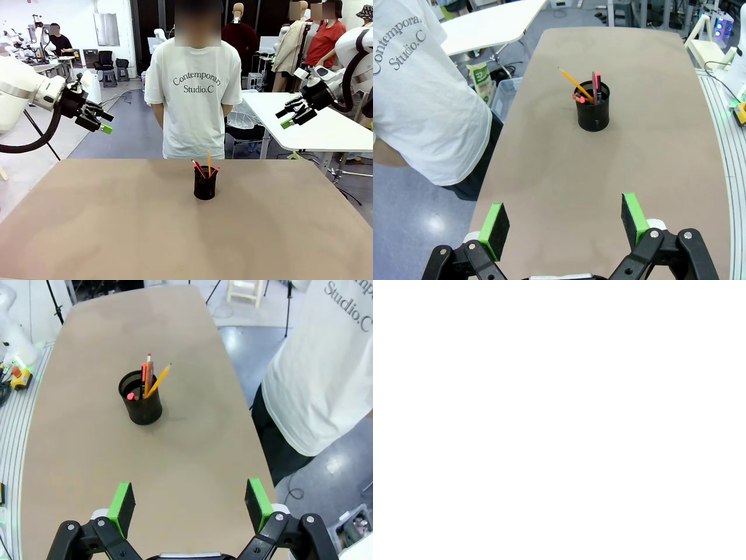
[request] How far does the spot at pixel x=363, y=471 lie from the point of view of this shot?
(1) 1893 mm
(2) 1338 mm
[reply] 2
[request] Could you check if the spot at pixel x=286, y=444 is closer to the camera than 900 mm?
(1) No
(2) Yes
[reply] 2
[request] Estimate, in the real 3D scene, the distance from the spot at pixel x=159, y=527 to the pens at x=149, y=378.
(1) 303 mm
(2) 139 mm
[reply] 1
[request] What's the depth of the spot at pixel x=257, y=324 in this frame?
(1) 4568 mm
(2) 9468 mm
(3) 19623 mm
(4) 2204 mm
[reply] 4
[request] Distance to the spot at pixel x=248, y=378 exceeds distance to the spot at pixel x=159, y=527 by how much?
(1) 1404 mm
(2) 821 mm
[reply] 1
[request] Give me the range from the camera to the pens at x=149, y=378.
(1) 717 mm
(2) 435 mm
[reply] 2
